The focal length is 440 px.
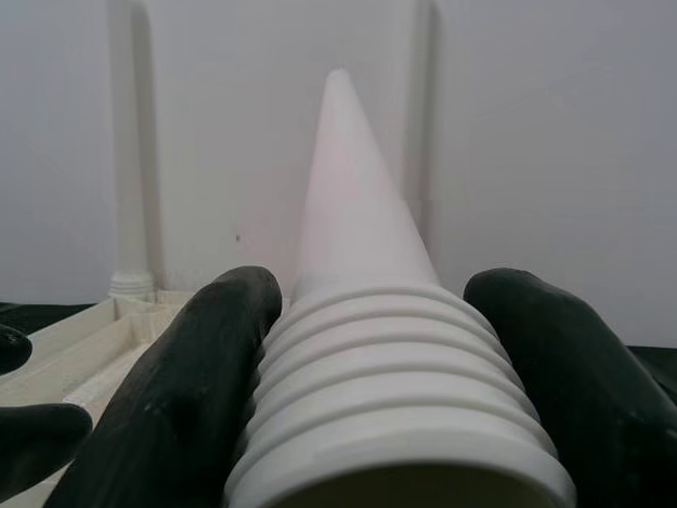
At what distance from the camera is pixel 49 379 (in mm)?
356

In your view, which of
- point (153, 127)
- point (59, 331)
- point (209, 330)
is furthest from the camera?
point (153, 127)

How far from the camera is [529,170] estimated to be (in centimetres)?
48.4

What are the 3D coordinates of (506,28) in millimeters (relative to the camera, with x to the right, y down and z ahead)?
(182, -245, 464)

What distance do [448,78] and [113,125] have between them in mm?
394

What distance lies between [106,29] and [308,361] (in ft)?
1.927

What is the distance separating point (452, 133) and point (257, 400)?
475mm

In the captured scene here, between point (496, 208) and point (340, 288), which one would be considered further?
point (496, 208)

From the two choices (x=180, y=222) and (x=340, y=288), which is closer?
(x=340, y=288)

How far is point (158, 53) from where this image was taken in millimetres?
508

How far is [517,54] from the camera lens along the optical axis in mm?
468

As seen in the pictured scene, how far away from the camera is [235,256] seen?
0.542 metres

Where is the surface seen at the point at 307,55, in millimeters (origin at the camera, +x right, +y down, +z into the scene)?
(-36, -224, 486)

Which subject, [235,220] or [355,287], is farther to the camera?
[235,220]

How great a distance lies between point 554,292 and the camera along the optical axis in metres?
0.075

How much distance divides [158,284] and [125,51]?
278mm

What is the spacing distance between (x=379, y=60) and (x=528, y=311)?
0.455m

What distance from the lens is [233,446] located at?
0.205 feet

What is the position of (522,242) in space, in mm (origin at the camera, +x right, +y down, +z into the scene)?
(211, -14, 495)

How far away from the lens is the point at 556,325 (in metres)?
0.069

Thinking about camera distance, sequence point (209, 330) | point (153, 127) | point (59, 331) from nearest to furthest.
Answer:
point (209, 330), point (59, 331), point (153, 127)

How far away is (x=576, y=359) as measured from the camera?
63mm

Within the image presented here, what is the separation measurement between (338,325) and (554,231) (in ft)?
1.609
